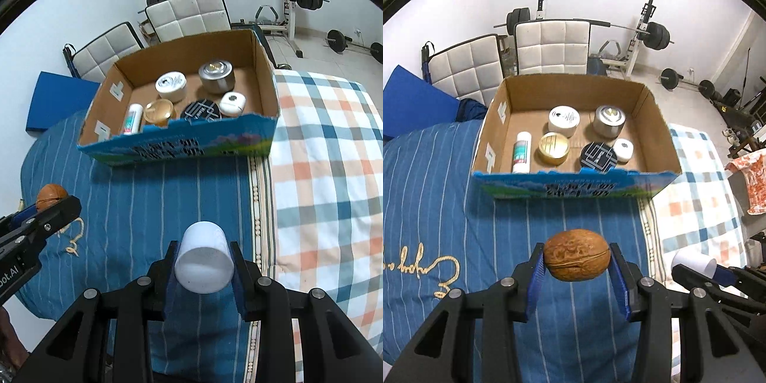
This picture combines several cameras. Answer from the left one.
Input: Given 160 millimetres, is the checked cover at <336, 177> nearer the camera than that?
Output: No.
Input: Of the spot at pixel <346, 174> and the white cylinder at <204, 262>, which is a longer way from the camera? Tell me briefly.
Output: The spot at pixel <346, 174> is farther.
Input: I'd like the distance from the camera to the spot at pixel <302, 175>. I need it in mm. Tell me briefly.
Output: Roughly 247 millimetres.
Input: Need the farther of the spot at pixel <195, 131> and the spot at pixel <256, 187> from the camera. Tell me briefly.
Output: I'd go with the spot at pixel <256, 187>.
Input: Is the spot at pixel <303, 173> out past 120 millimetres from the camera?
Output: Yes.
